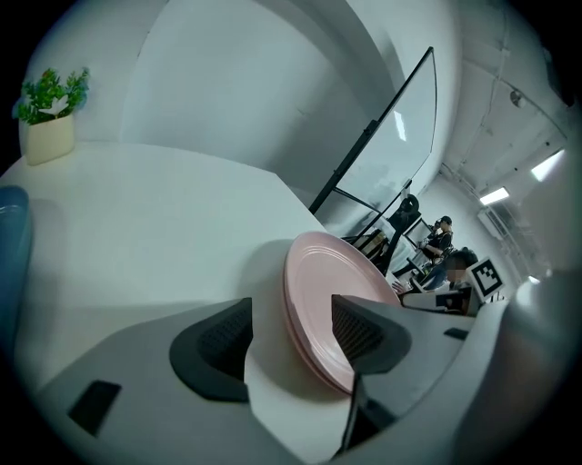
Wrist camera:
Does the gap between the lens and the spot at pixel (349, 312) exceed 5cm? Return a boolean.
true
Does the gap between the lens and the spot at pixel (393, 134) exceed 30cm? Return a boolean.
true
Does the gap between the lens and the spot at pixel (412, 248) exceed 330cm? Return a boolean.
false
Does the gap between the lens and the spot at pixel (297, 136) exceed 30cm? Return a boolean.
true
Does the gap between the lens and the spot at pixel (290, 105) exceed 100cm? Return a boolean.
false
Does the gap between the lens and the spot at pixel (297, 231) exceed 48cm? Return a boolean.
false
